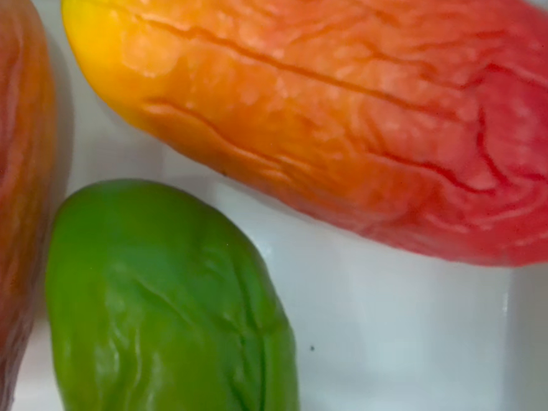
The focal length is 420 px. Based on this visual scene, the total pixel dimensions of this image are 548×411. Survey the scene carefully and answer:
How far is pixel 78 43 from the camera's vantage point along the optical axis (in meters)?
0.077

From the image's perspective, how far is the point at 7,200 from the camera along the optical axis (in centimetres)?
7.4

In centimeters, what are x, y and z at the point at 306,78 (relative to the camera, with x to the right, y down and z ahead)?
(0.5, -2.0, 7.4)

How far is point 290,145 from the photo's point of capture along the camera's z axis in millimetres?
77

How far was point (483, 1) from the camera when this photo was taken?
0.079 m

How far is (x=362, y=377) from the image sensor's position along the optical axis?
0.122 metres

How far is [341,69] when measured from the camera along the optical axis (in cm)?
7.4

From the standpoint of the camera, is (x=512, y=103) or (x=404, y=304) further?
(x=404, y=304)

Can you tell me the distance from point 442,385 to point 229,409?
0.080 meters

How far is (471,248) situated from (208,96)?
2.14 inches

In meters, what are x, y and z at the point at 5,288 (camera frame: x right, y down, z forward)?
(-0.054, 0.016, 0.075)

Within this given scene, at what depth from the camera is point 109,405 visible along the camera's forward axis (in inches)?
2.46

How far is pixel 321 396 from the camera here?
12.0 cm

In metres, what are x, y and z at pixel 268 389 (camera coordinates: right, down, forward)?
(-0.002, 0.028, 0.070)

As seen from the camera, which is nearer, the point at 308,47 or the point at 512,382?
the point at 308,47

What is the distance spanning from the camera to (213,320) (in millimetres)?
69

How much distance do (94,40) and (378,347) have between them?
0.102 metres

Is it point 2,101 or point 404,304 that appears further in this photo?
point 404,304

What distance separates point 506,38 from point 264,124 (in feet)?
0.134
